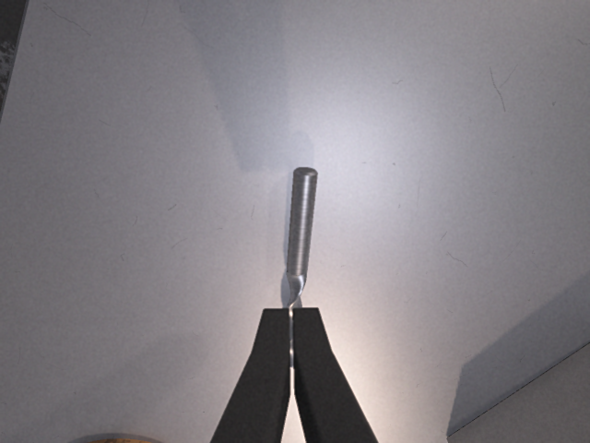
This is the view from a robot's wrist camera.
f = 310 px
(1) What translation, sideways and vertical only, points the jaws at the drill bit?
[A] right by 4 mm, down by 22 mm
[B] right by 4 mm, up by 22 mm
Solution: B
(2) Is the gripper more to the left than point (403,329) is?
[A] Yes
[B] No
Solution: A
(3) Say which of point (551,242) and point (331,48) is closer to the gripper's fingertips.
[A] point (331,48)
[B] point (551,242)
Solution: A
(4) would 10 mm of forward travel leave the gripper short of the drill bit
[A] Yes
[B] No
Solution: A
